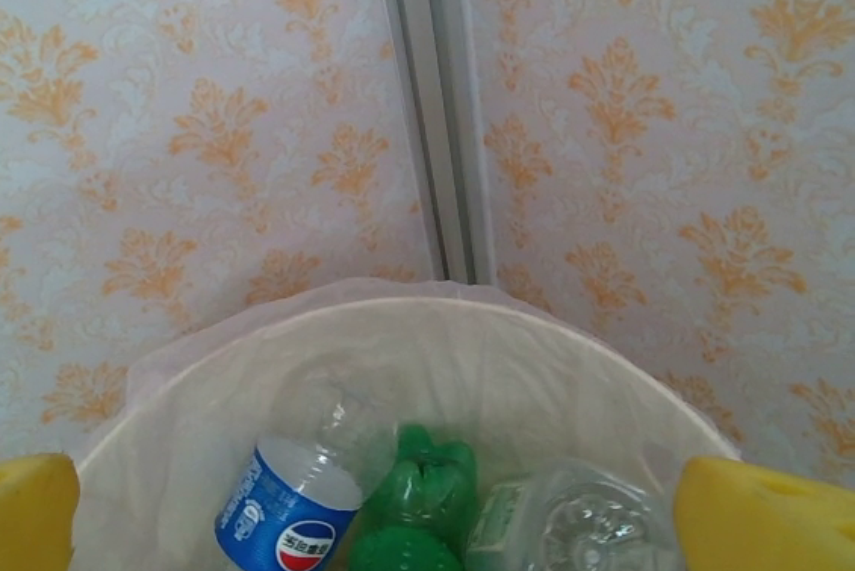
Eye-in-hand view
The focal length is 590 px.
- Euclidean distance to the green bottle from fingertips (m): 0.237
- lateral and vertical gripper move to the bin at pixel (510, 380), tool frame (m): 0.063 right and 0.101 down
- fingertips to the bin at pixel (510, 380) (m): 0.199
